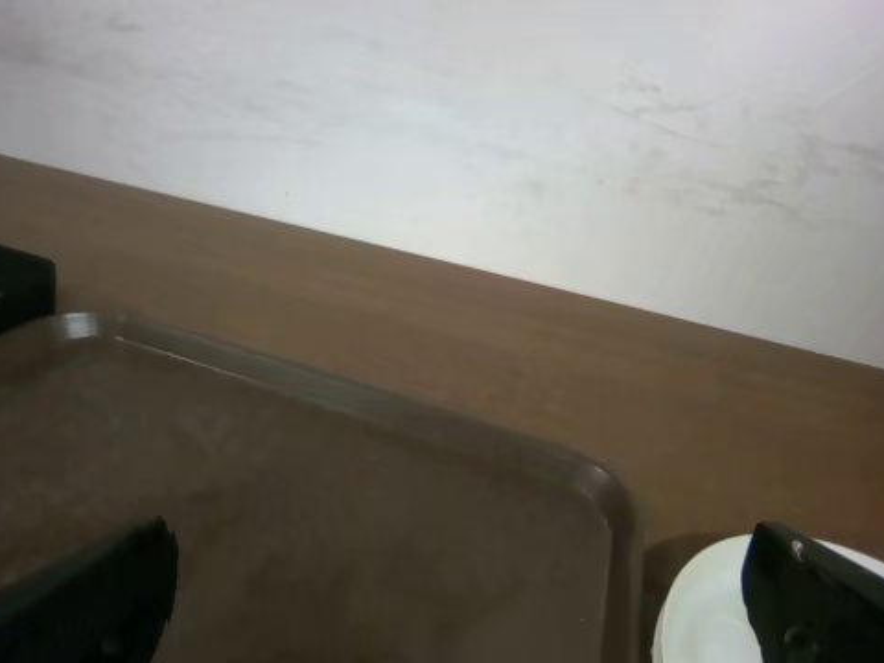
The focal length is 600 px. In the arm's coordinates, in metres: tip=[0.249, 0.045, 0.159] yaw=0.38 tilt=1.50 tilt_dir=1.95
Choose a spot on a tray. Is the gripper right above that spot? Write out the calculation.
Tray: at (336, 498)
Spot straight below the gripper: below the image
Gap right in the image: about -0.043 m
Gap up in the image: about 0.172 m
Image right, in the arm's axes = (cos(yaw), sin(yaw)) = (cos(0.38), sin(0.38)) = (0.929, 0.371)
Image up, in the arm's axes = (-sin(yaw), cos(yaw)) = (-0.371, 0.929)
Move = gap right * image right + gap up * image up = -0.043 * (0.929, 0.371) + 0.172 * (-0.371, 0.929) = (-0.104, 0.144) m
Target = tip + move = (0.249, 0.045) + (-0.104, 0.144) = (0.145, 0.189) m
Length of the move = sqrt((-0.104)^2 + 0.144^2) = 0.178 m
Lined up (within 0.02 m)? 0.178 >= 0.02, so no
